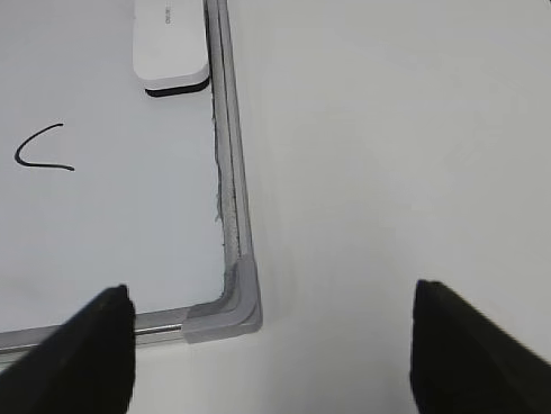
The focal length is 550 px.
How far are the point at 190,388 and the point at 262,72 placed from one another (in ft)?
0.884

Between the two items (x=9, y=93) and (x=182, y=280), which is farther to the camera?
(x=9, y=93)

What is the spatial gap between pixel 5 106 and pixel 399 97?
0.330m

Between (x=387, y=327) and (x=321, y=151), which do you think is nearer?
(x=387, y=327)

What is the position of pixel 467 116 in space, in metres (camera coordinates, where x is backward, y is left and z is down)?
(-0.424, -0.147, -0.069)

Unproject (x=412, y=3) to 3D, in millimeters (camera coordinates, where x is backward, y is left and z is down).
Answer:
(-506, -125, -185)

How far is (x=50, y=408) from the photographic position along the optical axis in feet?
0.259

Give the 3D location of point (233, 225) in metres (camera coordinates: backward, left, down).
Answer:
(-0.377, 0.029, 0.013)

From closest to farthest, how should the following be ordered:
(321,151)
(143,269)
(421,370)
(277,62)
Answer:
(421,370), (143,269), (321,151), (277,62)

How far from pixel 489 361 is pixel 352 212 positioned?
300 mm

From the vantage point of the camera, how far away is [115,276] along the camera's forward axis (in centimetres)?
36.7

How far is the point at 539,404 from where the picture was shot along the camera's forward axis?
7.4 cm

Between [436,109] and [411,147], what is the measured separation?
4.5 cm

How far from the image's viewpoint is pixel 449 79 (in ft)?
1.471

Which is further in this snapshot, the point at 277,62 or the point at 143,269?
the point at 277,62

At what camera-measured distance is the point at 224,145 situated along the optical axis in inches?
16.43

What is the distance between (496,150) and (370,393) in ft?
0.664

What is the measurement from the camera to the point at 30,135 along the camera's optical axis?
0.449 metres

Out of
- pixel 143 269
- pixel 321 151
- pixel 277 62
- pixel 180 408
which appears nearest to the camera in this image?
pixel 180 408

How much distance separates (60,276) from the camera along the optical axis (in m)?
0.371

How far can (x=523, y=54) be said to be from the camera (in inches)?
17.95

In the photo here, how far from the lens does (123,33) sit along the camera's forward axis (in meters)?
0.513

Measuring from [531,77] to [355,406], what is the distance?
297 millimetres
